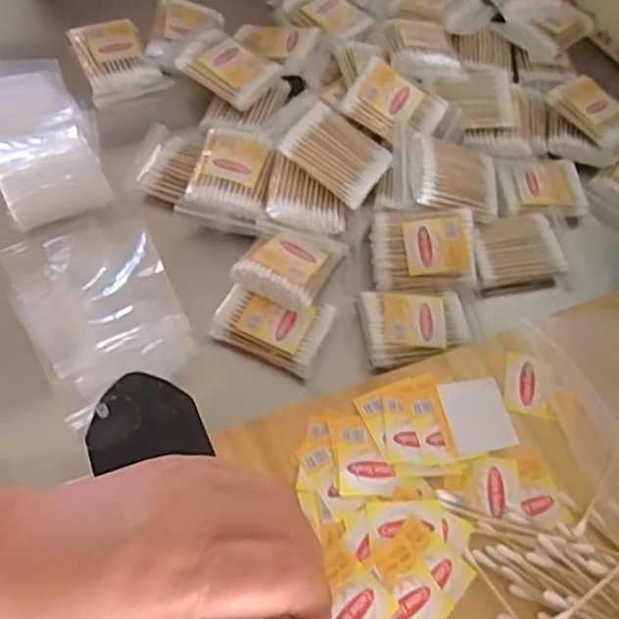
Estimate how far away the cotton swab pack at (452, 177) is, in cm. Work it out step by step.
Endpoints: (408, 165), (496, 190)
Physical span ≈ 7.0 cm
Apparent span = √((496 - 408)² + (190 - 165)²) = 91 px
Focal length ≈ 640 px
Distance = focal length × physical span / apparent span = 640 × 7.0 / 91 = 49.2 cm
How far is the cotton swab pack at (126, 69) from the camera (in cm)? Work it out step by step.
Endpoints: (104, 22), (135, 99)
Physical span ≈ 7.0 cm
Apparent span = √((135 - 104)² + (99 - 22)²) = 83 px
Distance = focal length × physical span / apparent span = 640 × 7.0 / 83 = 54.0 cm
